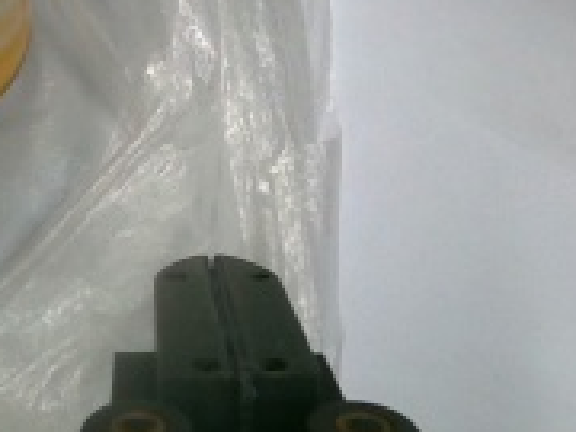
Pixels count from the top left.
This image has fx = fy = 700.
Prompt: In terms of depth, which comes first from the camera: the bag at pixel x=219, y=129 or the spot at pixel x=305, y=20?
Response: The bag at pixel x=219, y=129

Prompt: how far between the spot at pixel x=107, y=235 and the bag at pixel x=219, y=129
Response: 3.0 centimeters

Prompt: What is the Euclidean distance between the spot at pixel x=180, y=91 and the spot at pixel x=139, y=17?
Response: 1.9 centimeters

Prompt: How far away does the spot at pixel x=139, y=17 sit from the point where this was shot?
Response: 13.1 centimeters

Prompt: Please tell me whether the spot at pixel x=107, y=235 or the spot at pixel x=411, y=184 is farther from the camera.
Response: The spot at pixel x=411, y=184

